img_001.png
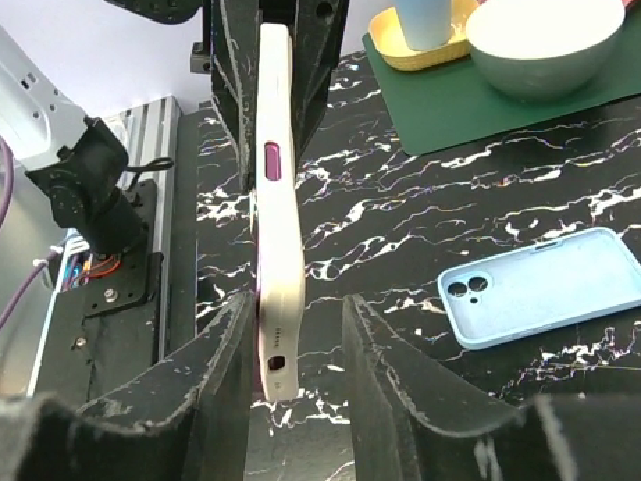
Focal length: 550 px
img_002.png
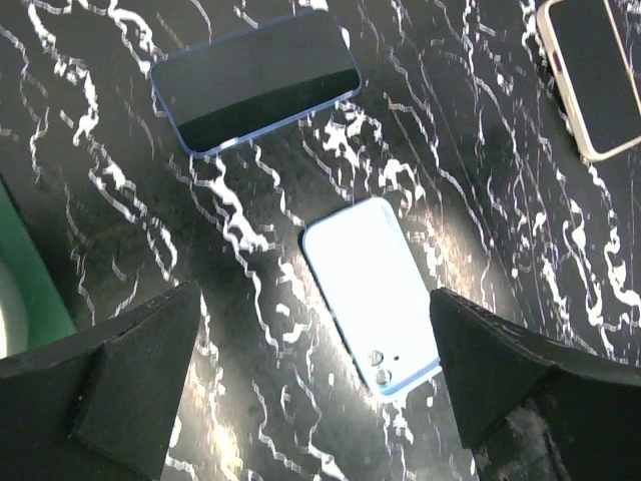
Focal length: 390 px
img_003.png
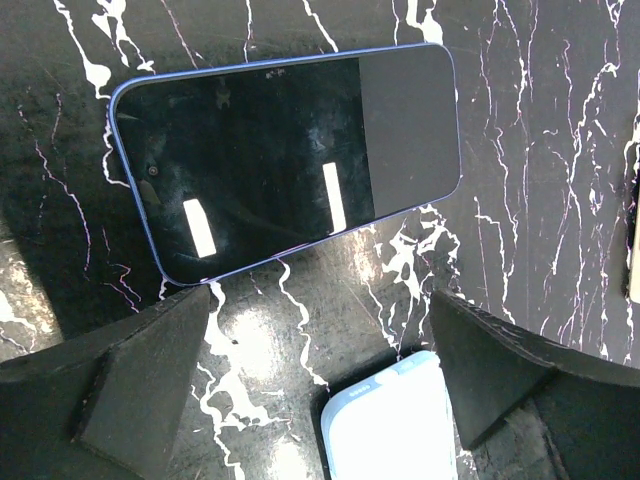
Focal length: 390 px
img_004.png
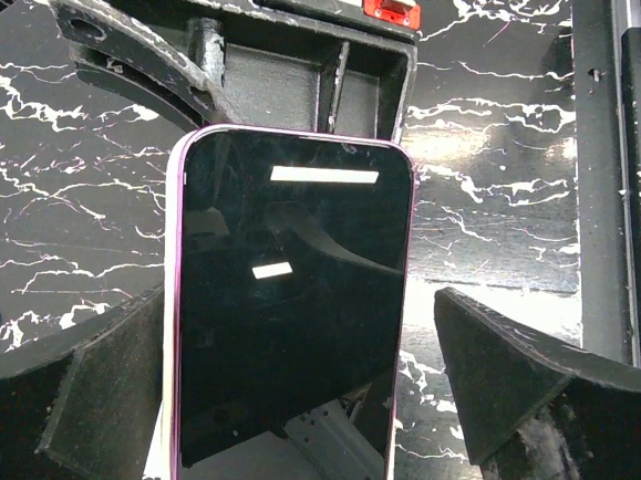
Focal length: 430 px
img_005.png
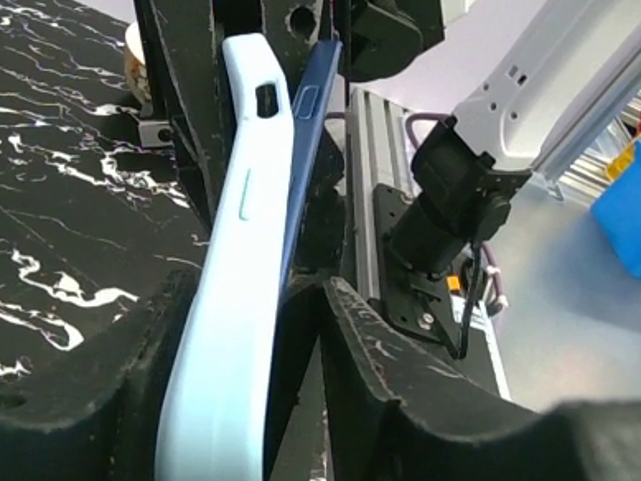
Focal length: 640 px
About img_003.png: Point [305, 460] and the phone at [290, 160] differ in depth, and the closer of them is the phone at [290, 160].
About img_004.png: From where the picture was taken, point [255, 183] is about 0.116m away.
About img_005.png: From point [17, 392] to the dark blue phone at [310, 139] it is 0.079m.
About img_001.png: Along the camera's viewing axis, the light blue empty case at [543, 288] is 0.442m out.
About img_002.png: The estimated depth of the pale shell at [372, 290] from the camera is 0.312m.
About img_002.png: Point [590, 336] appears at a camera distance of 0.371m.
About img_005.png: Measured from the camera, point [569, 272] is 0.769m away.
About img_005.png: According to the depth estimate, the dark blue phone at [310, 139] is 0.135m from the camera.
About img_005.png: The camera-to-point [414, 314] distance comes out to 0.566m.
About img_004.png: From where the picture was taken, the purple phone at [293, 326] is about 0.126m away.
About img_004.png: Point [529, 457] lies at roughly 0.086m from the camera.
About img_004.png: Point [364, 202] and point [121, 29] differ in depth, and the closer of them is point [121, 29].
